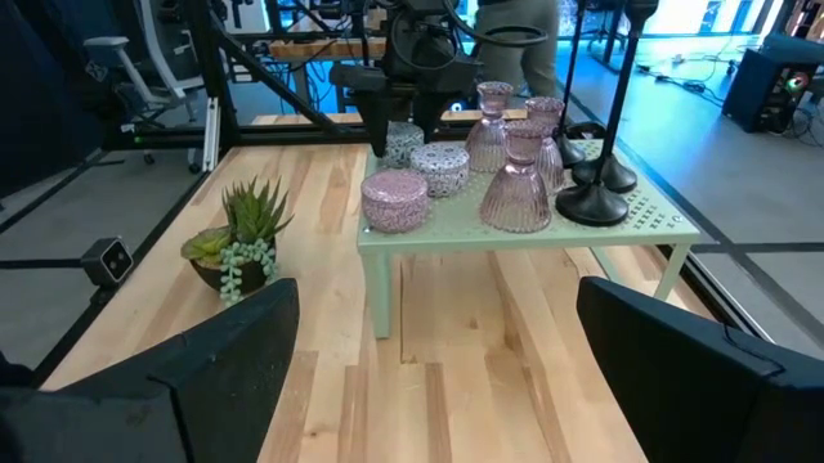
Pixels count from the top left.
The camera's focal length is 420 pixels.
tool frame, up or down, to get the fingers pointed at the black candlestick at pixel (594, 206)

Shift down.

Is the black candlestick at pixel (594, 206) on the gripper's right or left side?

Right, no doubt.

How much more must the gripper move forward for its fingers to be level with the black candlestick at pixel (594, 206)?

Approximately 28.6cm.

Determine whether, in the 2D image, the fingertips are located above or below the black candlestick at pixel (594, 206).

The fingertips appear below the black candlestick at pixel (594, 206) in the 2D image.

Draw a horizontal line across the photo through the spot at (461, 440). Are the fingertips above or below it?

The fingertips appear above the spot at (461, 440) in the photo.

